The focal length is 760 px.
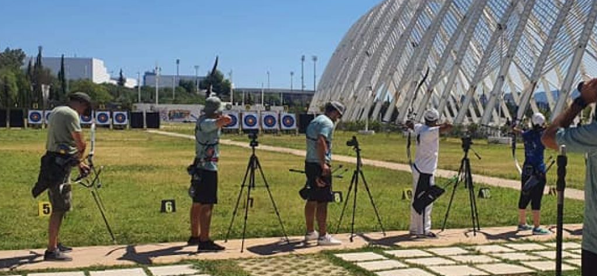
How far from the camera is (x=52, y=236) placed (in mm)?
8812

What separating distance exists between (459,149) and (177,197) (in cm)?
2329

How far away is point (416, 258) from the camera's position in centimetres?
882

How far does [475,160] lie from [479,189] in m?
13.0

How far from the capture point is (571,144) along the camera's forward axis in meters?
4.13

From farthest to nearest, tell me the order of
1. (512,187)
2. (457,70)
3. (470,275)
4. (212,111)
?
(457,70) → (512,187) → (212,111) → (470,275)

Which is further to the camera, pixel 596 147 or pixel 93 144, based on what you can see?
pixel 93 144

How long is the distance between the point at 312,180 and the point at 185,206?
4931 mm

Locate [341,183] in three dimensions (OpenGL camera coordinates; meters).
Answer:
(1.10, -1.14, -19.08)

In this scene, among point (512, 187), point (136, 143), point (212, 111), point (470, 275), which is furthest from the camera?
point (136, 143)

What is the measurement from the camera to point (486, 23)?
66770mm

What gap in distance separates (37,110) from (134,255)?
7691cm

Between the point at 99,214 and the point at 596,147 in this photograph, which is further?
the point at 99,214

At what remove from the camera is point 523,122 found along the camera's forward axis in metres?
53.5

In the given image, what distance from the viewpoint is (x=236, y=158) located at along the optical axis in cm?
2981

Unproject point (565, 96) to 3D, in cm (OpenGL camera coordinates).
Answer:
(1629, 257, -4504)

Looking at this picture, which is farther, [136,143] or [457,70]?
[457,70]

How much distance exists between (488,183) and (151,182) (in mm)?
8297

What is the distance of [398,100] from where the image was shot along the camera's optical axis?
2870 inches

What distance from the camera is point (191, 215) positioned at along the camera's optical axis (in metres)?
9.63

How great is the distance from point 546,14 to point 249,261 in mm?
56815

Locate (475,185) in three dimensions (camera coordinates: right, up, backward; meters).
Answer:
(4.25, -1.14, -17.98)

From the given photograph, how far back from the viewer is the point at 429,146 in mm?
10681
